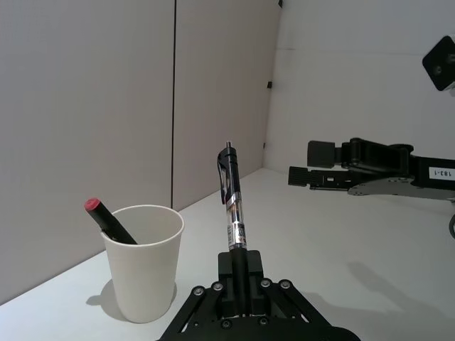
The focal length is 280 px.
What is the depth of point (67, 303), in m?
0.333
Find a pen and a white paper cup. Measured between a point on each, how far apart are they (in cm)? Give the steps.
Pen: pixel (111, 226), depth: about 28.2 cm
White paper cup: pixel (144, 266), depth: about 28.0 cm
Difference across the image: about 5.2 cm
Depth difference = 28.2 - 28.0 = 0.2 cm
Distance = sqrt(difference across the image^2 + depth difference^2) = sqrt(5.2^2 + 0.2^2) = 5.2 cm
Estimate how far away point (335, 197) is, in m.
0.718
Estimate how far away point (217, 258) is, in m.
0.439
